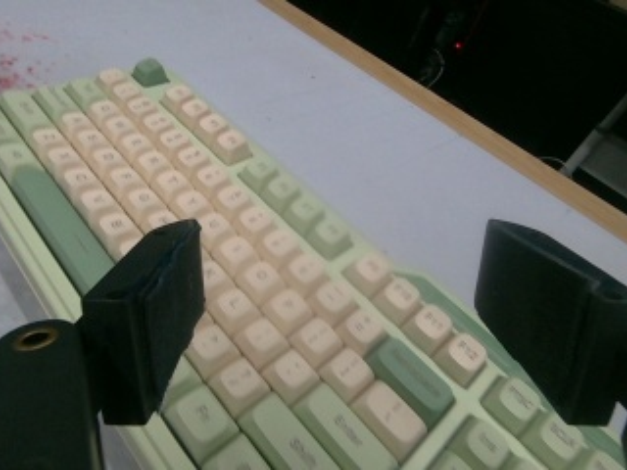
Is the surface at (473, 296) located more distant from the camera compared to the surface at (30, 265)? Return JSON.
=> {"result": true}
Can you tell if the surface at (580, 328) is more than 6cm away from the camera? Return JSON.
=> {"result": true}
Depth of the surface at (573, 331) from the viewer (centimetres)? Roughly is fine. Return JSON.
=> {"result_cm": 7}
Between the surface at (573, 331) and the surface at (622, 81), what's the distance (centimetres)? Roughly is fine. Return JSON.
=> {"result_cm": 165}
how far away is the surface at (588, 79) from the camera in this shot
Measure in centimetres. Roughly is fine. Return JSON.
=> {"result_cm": 141}
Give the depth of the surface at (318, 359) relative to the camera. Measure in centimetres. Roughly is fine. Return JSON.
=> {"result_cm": 18}
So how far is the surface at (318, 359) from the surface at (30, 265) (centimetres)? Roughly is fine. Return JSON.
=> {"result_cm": 13}
